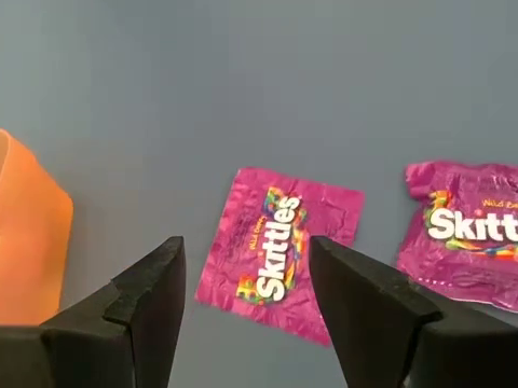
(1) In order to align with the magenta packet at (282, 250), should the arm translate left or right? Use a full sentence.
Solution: To bring the tool in line with the magenta packet at (282, 250), nudge it right.
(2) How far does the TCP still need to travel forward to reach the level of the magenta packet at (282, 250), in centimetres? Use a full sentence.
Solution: Measured along the approach axis, the fingertips are short of the magenta packet at (282, 250) by 6.8 centimetres.
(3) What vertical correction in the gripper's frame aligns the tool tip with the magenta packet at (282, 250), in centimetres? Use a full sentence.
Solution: For the arm to point straight at the magenta packet at (282, 250), its up/down shift in the end effector's frame is 3.4 centimetres down.
